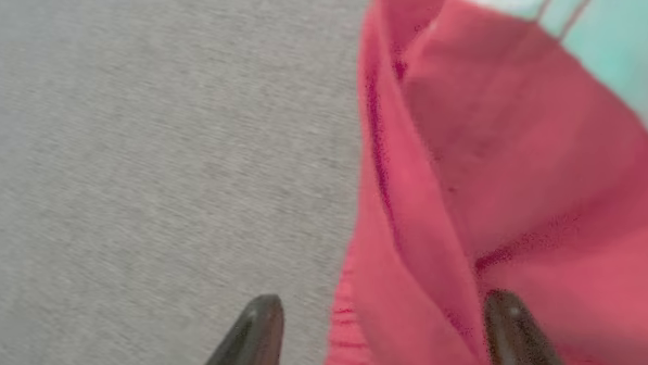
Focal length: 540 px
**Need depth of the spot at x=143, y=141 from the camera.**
Roughly 23.5 centimeters from the viewpoint.

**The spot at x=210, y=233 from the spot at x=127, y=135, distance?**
The distance is about 7.4 centimeters.

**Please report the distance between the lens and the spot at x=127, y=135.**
The spot at x=127, y=135 sits about 24.3 centimeters away.

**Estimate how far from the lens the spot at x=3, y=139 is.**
29.3 centimeters, roughly.

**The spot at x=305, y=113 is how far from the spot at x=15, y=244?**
Around 15.4 centimeters, point to point.

